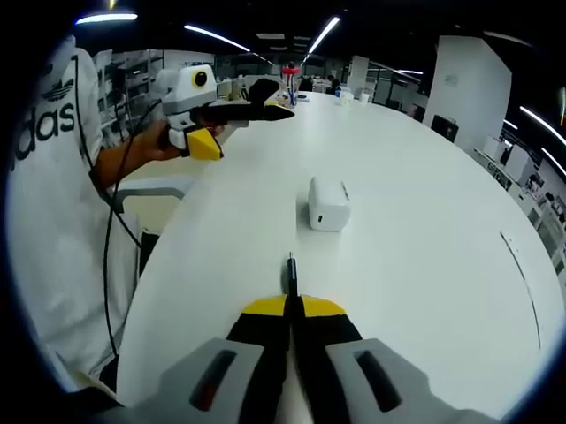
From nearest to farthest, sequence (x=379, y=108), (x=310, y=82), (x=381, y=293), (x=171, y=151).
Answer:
(x=381, y=293)
(x=171, y=151)
(x=379, y=108)
(x=310, y=82)

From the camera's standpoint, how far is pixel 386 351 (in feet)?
0.173

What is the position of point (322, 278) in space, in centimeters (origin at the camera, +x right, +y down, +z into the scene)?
(2.4, 5.1, 14.6)

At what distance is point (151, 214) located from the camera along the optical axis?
1.101ft

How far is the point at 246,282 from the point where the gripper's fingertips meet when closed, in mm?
49

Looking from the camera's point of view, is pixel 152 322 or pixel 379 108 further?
pixel 379 108

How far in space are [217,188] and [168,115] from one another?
0.134 metres

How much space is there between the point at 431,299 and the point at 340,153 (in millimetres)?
293

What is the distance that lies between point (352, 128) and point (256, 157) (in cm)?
36.4

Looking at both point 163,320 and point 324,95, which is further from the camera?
point 324,95

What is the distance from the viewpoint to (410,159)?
38.5cm

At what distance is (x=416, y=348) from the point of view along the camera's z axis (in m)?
0.096

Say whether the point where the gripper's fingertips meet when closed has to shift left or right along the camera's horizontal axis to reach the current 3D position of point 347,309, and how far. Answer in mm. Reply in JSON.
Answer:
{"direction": "right", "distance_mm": 30}

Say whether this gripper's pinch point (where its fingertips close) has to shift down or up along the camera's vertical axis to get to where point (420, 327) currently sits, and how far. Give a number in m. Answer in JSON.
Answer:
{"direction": "down", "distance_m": 0.039}

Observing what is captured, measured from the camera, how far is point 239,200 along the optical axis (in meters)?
0.208

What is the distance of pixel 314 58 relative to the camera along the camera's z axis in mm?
5161

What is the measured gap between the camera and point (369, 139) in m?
0.443

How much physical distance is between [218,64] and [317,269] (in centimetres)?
799.2

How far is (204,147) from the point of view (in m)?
0.151

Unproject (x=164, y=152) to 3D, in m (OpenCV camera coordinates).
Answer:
(-0.188, -0.094, 0.215)

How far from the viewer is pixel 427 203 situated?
0.246 meters

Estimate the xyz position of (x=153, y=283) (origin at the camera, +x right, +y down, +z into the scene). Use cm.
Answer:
(-12.0, 5.9, 12.0)

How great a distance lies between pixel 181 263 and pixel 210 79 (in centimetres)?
24.1

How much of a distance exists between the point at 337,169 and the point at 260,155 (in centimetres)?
12.9

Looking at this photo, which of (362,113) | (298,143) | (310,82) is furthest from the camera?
(310,82)

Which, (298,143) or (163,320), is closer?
(163,320)

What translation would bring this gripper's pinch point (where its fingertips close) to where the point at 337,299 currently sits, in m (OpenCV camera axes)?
(0.023, 0.009, 0.005)
